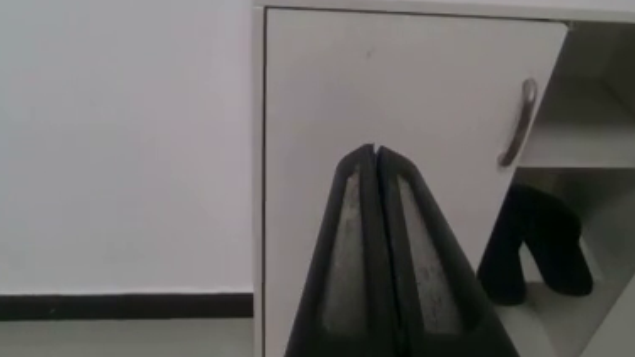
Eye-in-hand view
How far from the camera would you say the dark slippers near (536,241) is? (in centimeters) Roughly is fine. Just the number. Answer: 91
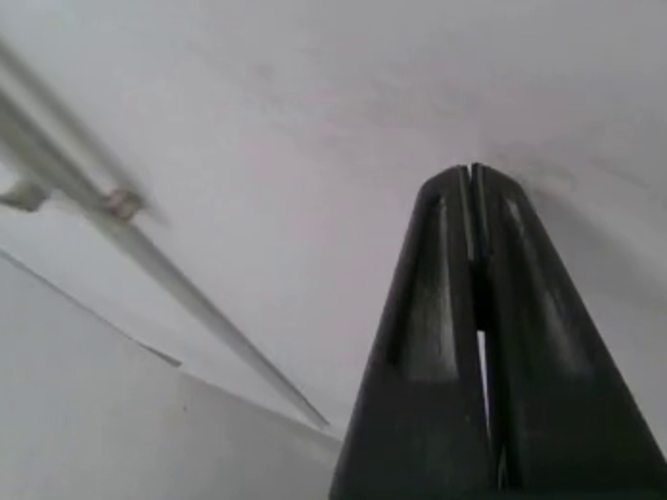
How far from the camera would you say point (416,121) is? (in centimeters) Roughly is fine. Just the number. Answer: 13
